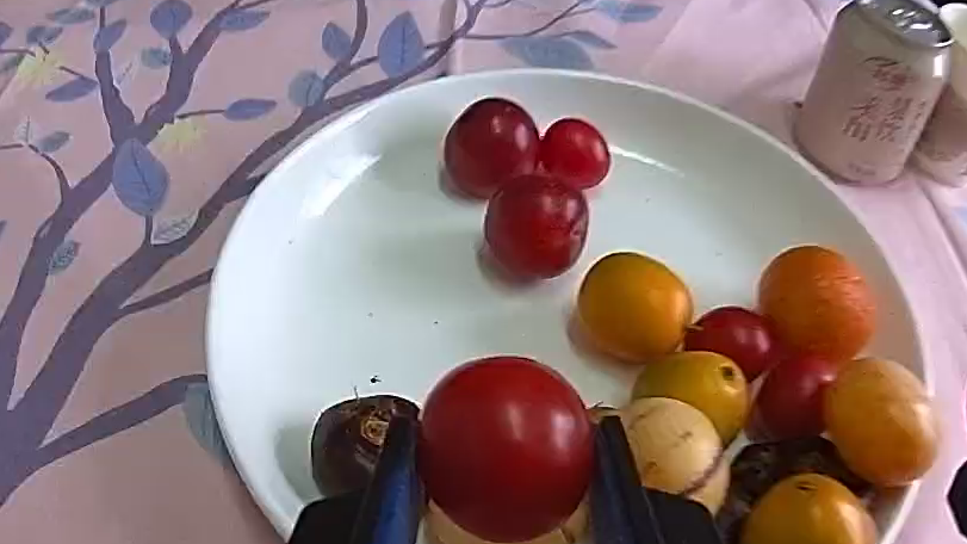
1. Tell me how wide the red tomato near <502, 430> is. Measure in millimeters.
I'd put it at 28 millimeters.
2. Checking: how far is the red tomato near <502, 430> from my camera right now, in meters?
Looks like 0.11 meters.
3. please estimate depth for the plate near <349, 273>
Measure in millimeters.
Roughly 272 millimeters.
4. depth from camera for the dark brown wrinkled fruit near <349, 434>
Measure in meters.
About 0.20 meters.
